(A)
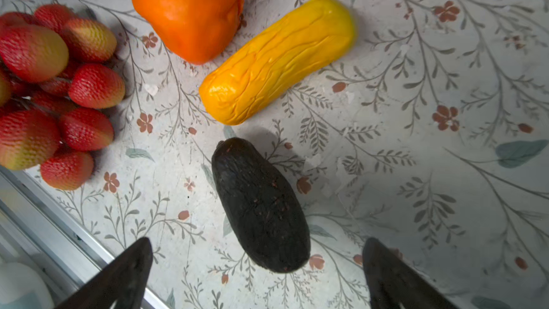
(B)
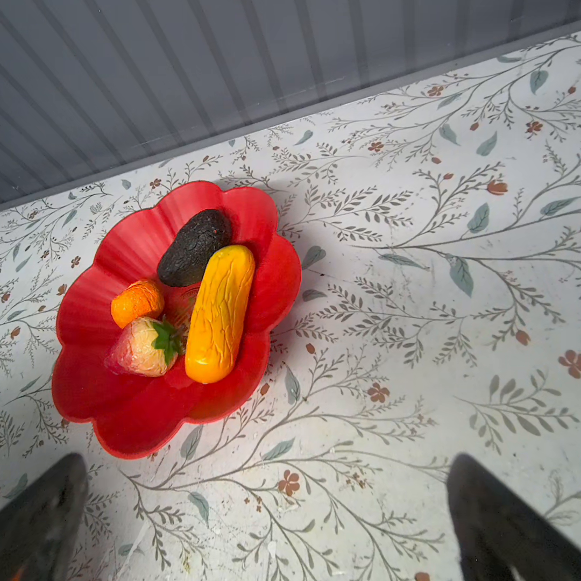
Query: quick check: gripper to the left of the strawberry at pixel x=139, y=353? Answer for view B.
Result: no
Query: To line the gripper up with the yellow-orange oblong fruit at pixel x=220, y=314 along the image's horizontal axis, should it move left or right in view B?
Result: left
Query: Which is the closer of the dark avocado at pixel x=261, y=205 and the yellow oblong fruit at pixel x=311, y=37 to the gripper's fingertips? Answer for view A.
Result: the dark avocado
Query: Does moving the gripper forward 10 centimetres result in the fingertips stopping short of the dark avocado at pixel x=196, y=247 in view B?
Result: yes
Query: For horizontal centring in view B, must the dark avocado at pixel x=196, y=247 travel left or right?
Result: right
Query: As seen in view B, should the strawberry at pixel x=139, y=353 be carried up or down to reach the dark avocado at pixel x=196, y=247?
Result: up
